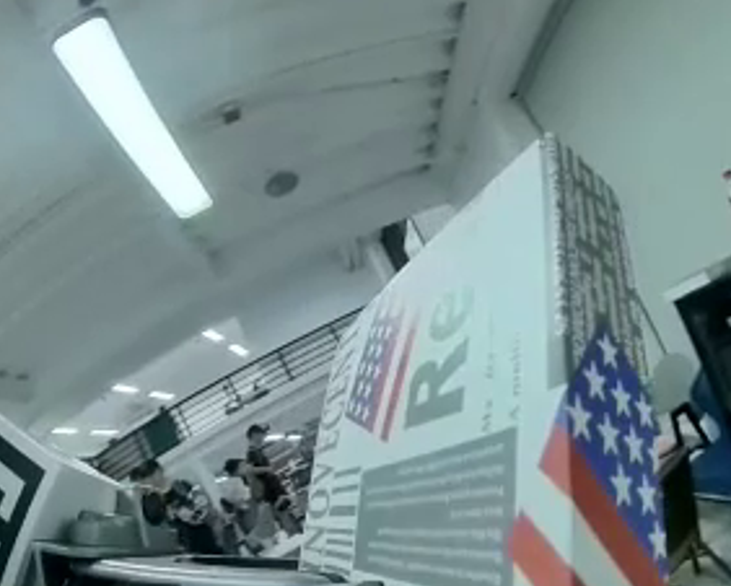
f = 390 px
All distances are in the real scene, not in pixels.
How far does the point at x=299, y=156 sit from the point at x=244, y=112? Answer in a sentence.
The direct distance between the point at x=244, y=112 and the point at x=299, y=156 works out to 0.55 m.
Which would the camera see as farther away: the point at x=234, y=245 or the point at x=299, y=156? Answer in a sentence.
Comparing the point at x=299, y=156 and the point at x=234, y=245, the more distant object is the point at x=234, y=245.
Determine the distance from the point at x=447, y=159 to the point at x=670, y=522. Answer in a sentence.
The distance from the point at x=447, y=159 to the point at x=670, y=522 is 2.83 m.
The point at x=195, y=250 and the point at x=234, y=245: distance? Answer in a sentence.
Measured in 3D, the distance from the point at x=195, y=250 to the point at x=234, y=245 is 0.45 m.
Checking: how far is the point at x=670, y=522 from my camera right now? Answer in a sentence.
Seen from the camera, the point at x=670, y=522 lies at a depth of 0.65 m.
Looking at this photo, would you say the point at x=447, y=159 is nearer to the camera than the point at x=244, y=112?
No.
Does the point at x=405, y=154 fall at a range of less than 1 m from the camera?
No.
